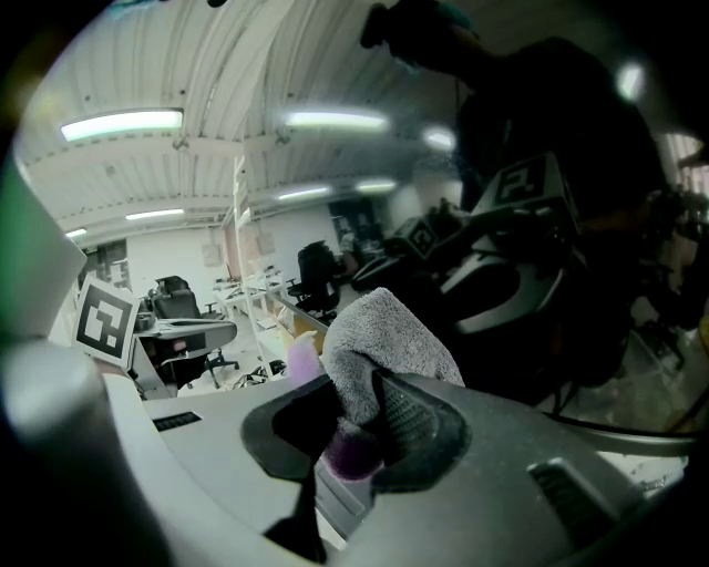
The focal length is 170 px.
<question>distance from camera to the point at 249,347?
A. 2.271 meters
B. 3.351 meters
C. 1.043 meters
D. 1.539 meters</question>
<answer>A.</answer>
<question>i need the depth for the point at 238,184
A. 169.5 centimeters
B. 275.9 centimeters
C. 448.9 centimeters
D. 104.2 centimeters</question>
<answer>D.</answer>
